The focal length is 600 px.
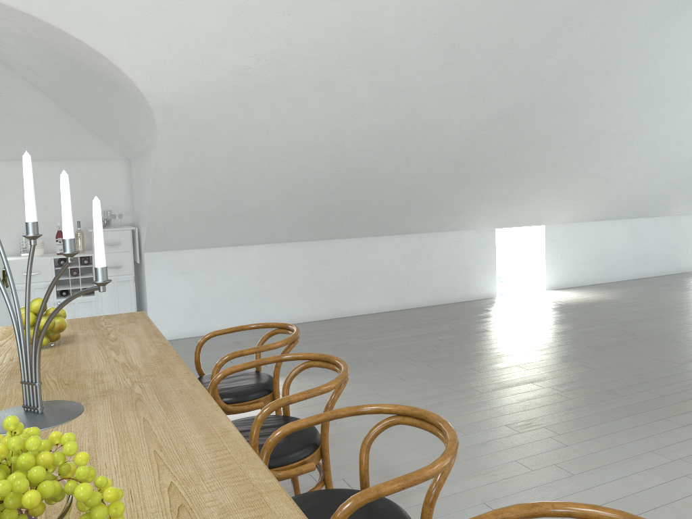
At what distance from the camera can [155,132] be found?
465cm

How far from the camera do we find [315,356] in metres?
2.55

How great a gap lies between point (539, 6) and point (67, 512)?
4.79m

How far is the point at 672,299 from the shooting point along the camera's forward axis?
24.0 ft

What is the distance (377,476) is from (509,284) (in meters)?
18.9

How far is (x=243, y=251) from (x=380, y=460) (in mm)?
3631

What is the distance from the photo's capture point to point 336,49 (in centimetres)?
443

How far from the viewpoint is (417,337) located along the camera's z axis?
5.82 meters

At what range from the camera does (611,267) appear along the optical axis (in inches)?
345

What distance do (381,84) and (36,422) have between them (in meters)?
3.88

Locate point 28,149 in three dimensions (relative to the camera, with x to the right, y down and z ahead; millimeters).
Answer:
(-3178, -927, 5999)

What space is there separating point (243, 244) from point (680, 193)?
6.34 metres

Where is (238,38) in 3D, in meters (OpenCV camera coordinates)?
(-0.73, -1.39, 4.09)

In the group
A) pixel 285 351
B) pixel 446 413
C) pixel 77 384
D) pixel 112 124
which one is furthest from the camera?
pixel 112 124

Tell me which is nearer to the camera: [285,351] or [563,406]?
[285,351]

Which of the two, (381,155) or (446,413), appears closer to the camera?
(446,413)

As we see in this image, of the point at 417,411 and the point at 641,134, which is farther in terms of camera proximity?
the point at 641,134

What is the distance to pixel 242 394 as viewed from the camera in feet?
9.22

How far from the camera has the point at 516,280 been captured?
68.9 ft

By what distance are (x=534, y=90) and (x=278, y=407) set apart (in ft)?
14.6

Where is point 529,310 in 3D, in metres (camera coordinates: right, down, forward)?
(2.12, 0.80, 6.92)

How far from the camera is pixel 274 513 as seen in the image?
1130 millimetres

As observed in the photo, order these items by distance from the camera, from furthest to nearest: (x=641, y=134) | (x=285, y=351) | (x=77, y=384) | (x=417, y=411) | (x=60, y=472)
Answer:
(x=641, y=134), (x=285, y=351), (x=77, y=384), (x=417, y=411), (x=60, y=472)
